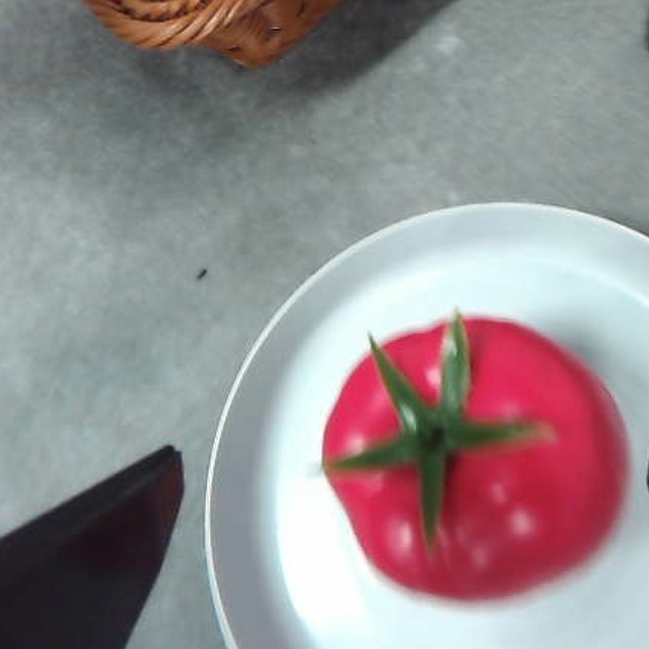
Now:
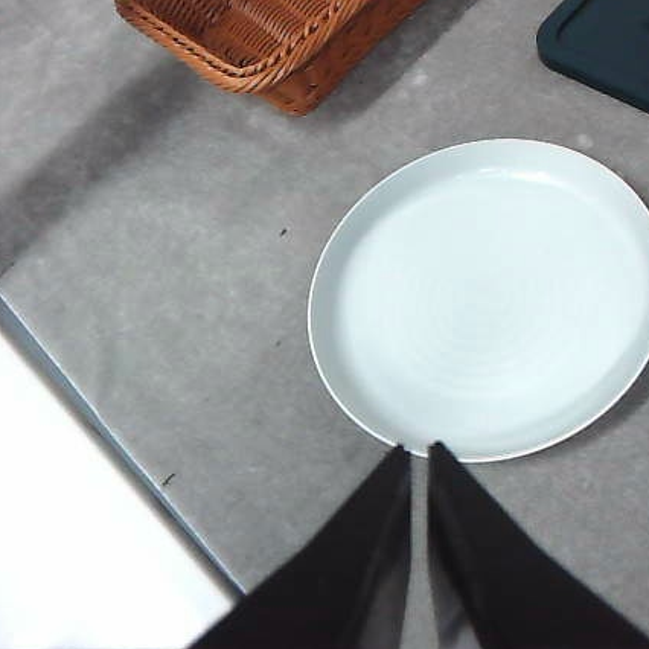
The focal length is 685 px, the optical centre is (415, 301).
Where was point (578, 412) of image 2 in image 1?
out of view
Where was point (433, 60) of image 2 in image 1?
[474, 11]
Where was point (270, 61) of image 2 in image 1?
[194, 0]
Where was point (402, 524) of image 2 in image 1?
on the gripper
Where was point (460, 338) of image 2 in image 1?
hidden
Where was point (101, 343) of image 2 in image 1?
out of view
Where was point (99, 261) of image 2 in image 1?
out of view
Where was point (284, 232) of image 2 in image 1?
[202, 274]
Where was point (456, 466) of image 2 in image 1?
on the gripper
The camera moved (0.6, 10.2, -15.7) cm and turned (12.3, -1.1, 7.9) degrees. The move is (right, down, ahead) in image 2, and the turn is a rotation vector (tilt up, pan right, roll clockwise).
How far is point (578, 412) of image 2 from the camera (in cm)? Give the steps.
Same point in image 1: out of view, so can't triangulate
Depth by eye ≈ 31.5 cm
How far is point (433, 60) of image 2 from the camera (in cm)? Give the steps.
Same point in image 1: (474, 11)
Lens distortion: small
Corrected for the turn = (474, 11) rotated by (-12.3, 1.1, -7.9) degrees = (455, 166)
Parallax in y = 166 - 60 = 106 px
Pixels from centre = 166 - 301 = -135 px
Depth = (focal length × move down - pixels from centre × move ahead) / parallax = (685 × 10.2 - (-135) × (-15.7)) / 106 = (6987 - 2119.5) / 106 = 4867.5 / 106 = 45.9 cm
